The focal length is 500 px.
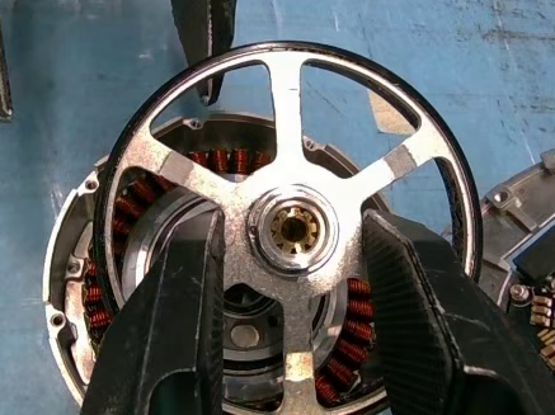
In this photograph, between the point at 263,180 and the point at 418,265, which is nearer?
the point at 418,265

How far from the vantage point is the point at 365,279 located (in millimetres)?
98

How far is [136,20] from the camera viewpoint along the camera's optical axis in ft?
0.620

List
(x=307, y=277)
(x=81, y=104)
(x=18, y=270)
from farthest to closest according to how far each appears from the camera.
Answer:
(x=81, y=104) → (x=18, y=270) → (x=307, y=277)

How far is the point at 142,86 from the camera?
0.177 m

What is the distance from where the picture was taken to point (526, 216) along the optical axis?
0.433 feet

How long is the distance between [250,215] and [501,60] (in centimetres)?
19.0

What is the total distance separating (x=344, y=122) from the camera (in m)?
0.195

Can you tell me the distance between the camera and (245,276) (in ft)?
0.314

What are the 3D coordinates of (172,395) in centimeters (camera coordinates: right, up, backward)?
(-1.2, -2.2, -5.8)

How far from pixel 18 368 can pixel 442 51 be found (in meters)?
0.207

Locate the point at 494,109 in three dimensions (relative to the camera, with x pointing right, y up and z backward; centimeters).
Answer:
(9.3, 4.2, -22.0)

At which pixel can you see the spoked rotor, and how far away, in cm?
[287,227], 9.7 cm

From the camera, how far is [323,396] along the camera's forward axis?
10.8 centimetres

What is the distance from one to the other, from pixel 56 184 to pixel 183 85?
7.7 cm

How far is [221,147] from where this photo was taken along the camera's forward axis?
0.428ft

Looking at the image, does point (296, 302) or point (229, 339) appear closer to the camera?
point (296, 302)

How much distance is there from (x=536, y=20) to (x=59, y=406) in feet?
0.885
